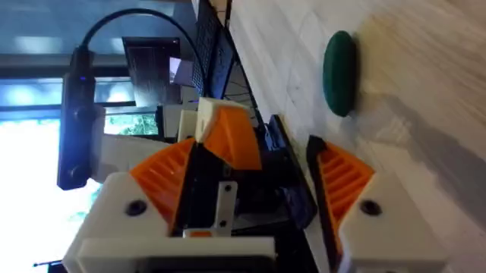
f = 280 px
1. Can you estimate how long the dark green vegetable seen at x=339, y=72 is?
9.0 centimeters.
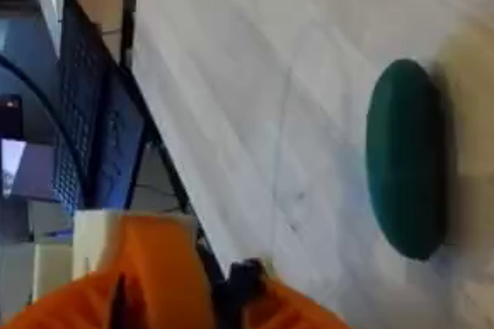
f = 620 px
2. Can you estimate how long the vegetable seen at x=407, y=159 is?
9.0 centimeters.
